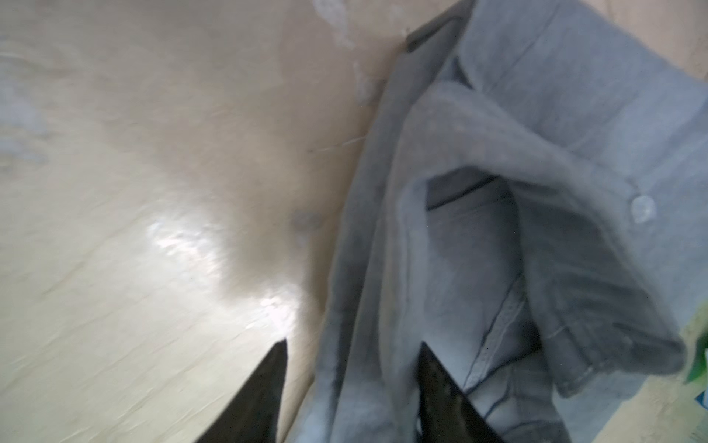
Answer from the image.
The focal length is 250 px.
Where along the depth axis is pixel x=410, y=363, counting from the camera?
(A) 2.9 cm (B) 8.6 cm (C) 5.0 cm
B
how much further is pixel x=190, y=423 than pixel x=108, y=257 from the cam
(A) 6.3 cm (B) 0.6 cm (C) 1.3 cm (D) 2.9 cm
D
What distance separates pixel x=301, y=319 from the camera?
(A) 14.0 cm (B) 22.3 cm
A
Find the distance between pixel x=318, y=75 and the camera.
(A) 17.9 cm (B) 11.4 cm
B
